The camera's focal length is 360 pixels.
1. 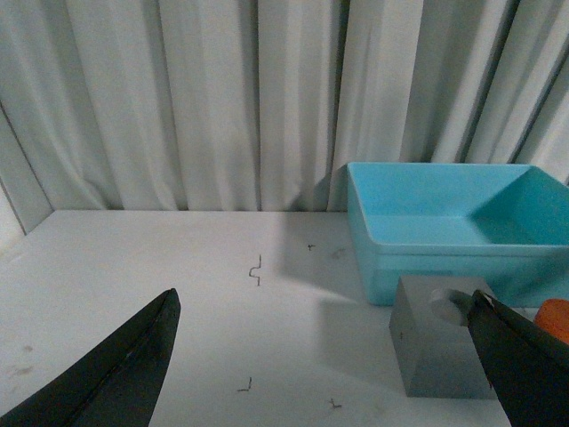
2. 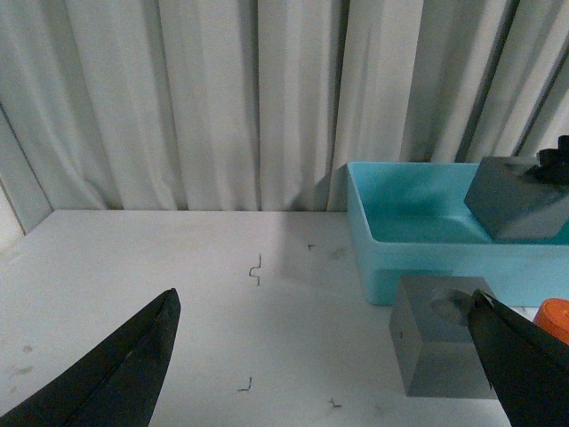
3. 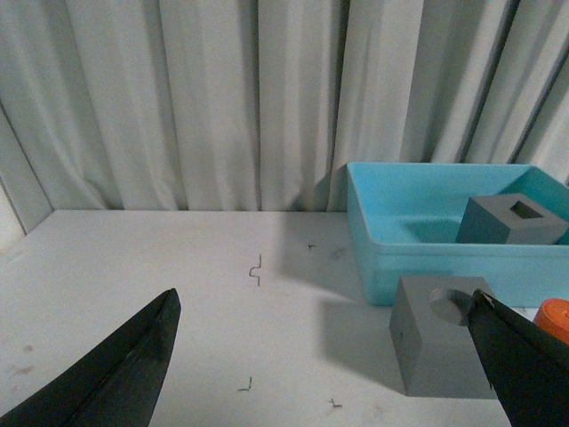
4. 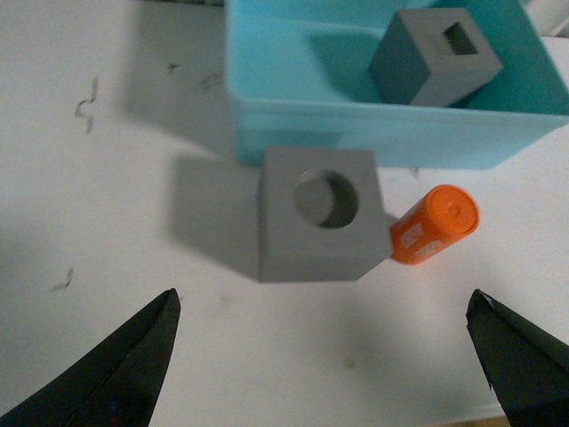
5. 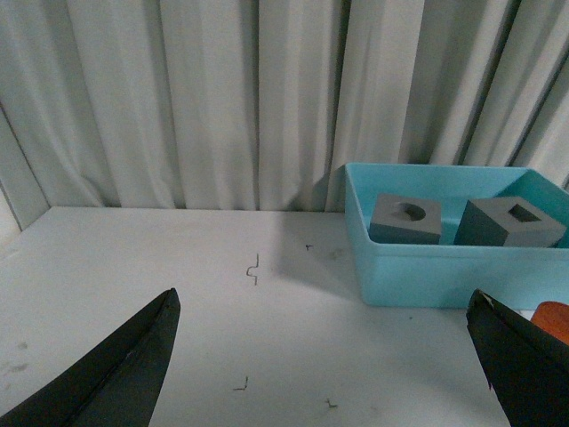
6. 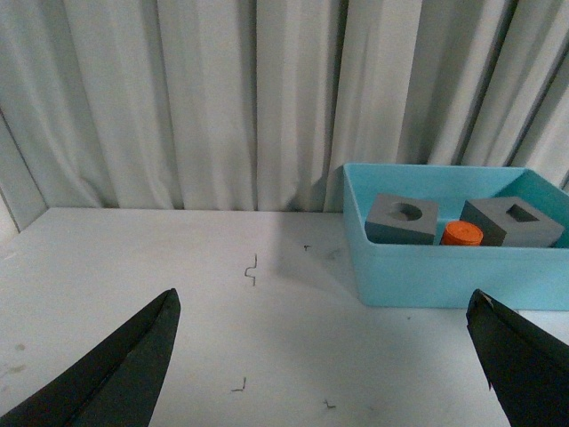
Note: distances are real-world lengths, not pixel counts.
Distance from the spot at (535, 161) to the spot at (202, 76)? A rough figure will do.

22 in

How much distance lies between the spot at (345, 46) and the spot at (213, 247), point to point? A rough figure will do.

14 in

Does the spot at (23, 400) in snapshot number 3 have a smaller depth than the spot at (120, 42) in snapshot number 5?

Yep

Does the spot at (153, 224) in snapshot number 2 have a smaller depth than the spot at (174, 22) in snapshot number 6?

Nope

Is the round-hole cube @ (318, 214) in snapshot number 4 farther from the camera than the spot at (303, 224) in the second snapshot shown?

Nope

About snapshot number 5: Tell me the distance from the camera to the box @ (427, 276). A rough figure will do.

17 in

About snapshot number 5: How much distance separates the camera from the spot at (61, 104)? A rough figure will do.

22 in

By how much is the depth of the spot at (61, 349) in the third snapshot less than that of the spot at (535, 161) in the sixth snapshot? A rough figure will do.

7 in

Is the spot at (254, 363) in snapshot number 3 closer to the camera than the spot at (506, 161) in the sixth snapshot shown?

Yep

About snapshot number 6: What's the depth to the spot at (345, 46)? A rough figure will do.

19 in

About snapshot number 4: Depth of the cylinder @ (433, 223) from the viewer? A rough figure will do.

11 in

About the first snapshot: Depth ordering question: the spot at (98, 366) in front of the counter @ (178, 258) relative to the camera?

Yep

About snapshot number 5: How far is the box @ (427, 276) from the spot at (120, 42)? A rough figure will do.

20 in

